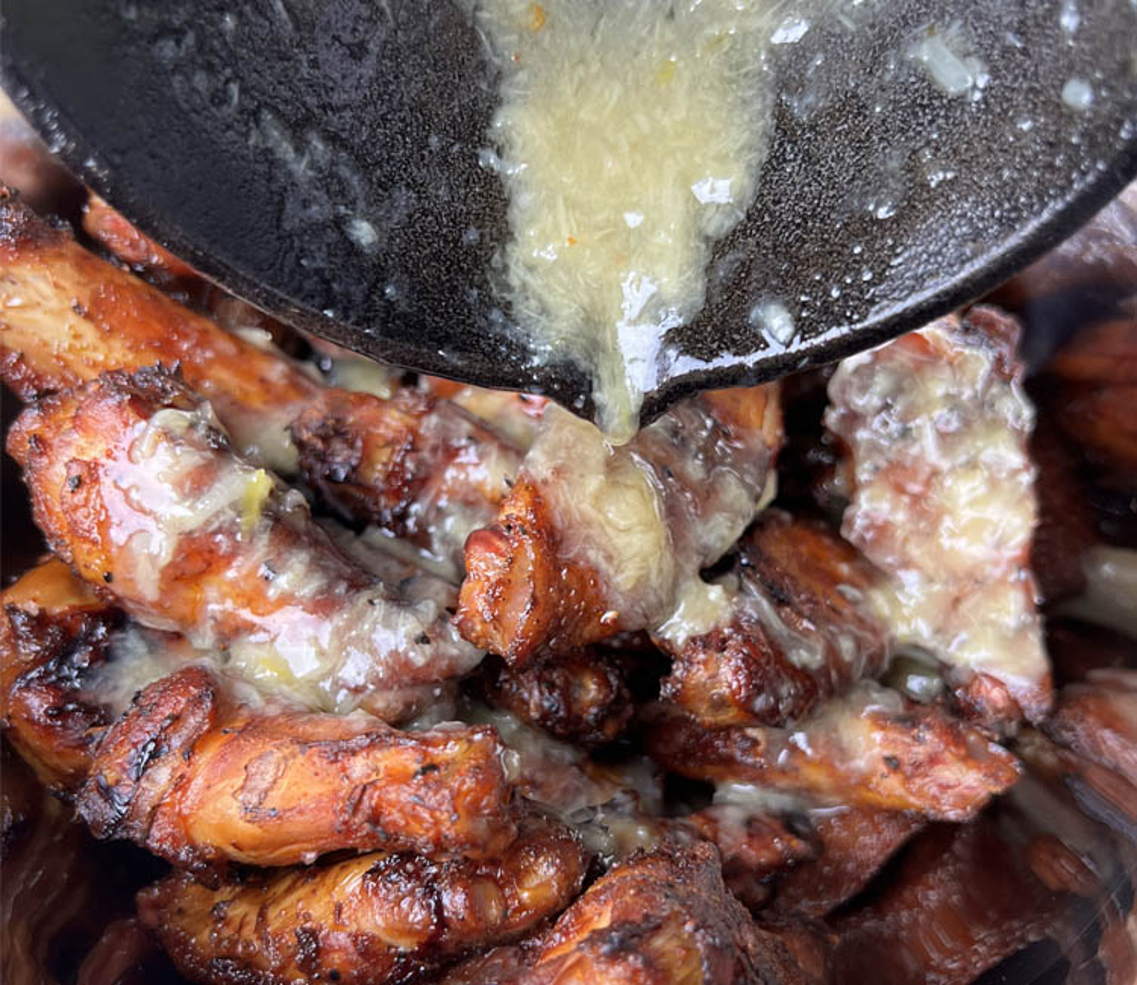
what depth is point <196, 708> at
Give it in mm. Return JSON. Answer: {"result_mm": 251}
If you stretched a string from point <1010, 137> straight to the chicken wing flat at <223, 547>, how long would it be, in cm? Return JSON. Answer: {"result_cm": 14.1}
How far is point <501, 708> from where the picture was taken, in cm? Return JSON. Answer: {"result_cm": 28.1}
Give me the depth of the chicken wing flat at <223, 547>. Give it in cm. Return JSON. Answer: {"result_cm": 26.1}
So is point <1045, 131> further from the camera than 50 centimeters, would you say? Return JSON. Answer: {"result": false}
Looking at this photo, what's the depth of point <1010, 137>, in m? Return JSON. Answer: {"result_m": 0.227}
